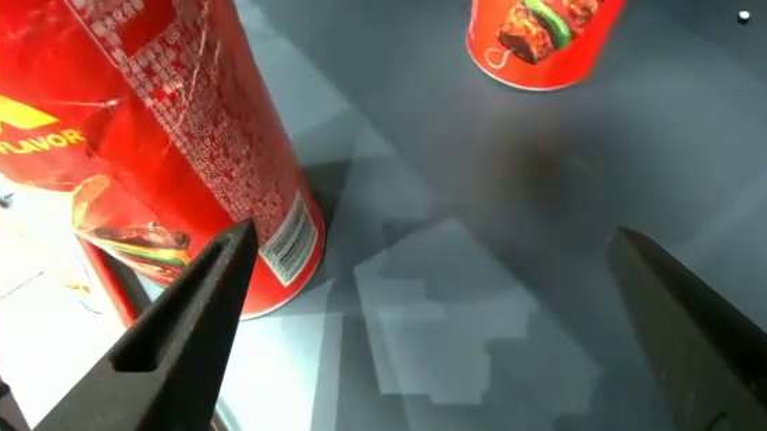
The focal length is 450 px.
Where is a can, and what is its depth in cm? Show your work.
Location: (535, 39)
Edges: (467, 45), (603, 45)
Span in pixels = 603 − 467 = 136 px
Actual span ≈ 6.8 cm
Distance from the camera = focal length × actual span / span in pixels = 450 × 6.8 / 136 = 22.5 cm
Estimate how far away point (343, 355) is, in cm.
17.6
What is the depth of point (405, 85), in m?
0.24
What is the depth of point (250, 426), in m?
0.16
